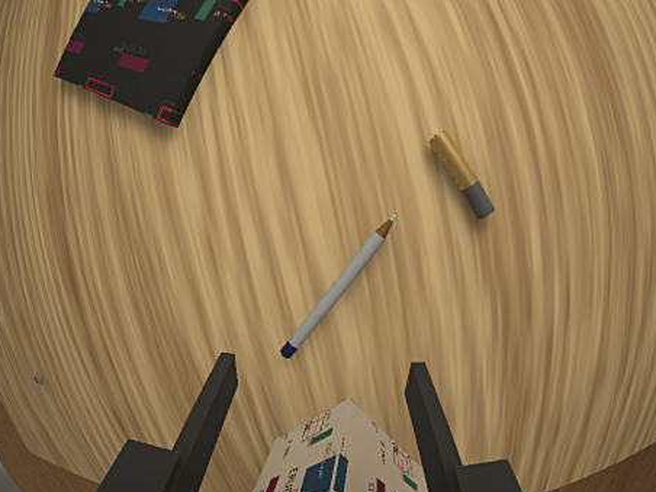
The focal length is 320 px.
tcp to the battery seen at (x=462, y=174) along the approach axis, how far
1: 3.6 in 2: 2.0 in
2: 2.0 in
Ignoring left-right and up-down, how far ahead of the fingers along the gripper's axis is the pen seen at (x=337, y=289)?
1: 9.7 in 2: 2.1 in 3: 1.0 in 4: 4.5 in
2: 2.1 in
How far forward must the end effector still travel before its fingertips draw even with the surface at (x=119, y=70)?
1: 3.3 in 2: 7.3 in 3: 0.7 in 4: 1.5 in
1: 3.3 in
